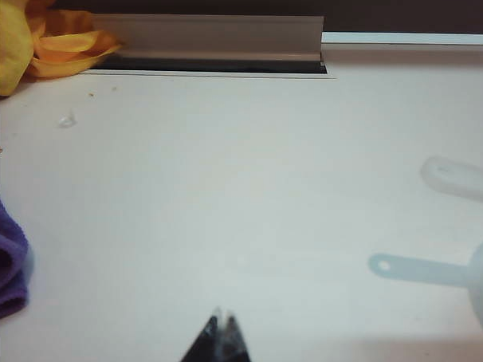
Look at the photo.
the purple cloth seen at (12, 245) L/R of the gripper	Left.
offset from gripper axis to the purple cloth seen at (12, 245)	Left by 5.9 in and down by 2.7 in.
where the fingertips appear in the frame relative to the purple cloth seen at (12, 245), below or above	Below.
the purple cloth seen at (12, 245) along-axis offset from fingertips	4.8 in.
